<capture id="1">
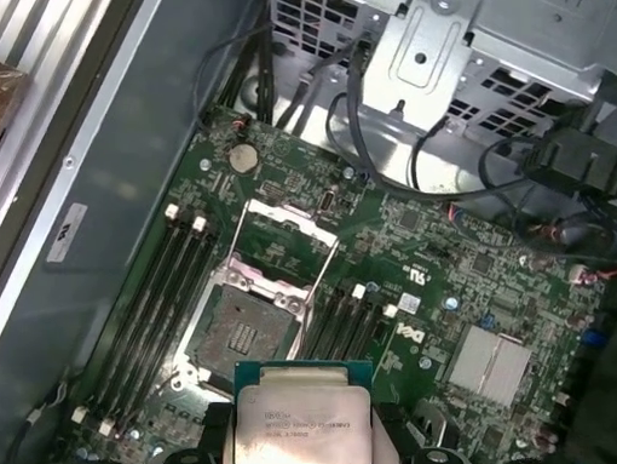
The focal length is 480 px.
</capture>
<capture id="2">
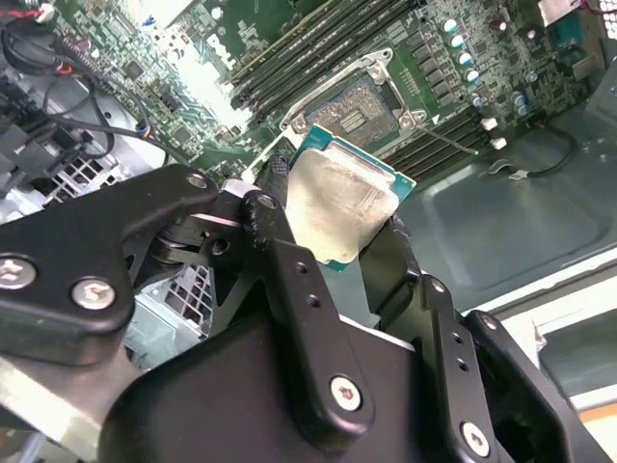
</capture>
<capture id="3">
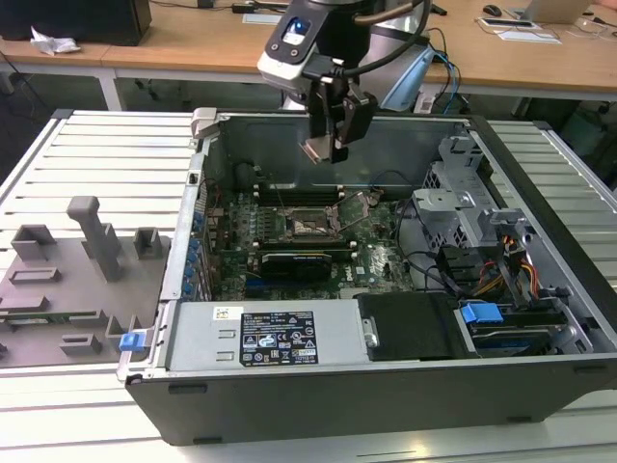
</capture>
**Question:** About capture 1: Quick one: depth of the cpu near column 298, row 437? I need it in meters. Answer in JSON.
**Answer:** {"result_m": 0.151}

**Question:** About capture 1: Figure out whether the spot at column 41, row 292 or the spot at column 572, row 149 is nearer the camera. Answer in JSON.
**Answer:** {"result": "spot at column 41, row 292"}

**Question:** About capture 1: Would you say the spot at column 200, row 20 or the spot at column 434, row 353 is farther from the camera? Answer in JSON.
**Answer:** {"result": "spot at column 434, row 353"}

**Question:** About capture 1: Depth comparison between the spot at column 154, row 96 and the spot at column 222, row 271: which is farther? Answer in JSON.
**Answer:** {"result": "spot at column 222, row 271"}

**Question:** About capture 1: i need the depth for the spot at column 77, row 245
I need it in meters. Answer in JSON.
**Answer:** {"result_m": 0.236}

